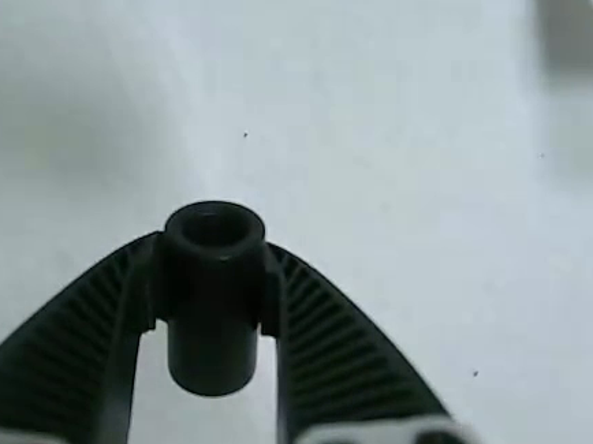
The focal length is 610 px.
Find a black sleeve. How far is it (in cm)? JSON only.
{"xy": [215, 299], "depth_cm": 12.5}
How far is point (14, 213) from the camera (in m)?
0.187
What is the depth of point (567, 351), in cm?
20.0
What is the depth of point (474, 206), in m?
0.186
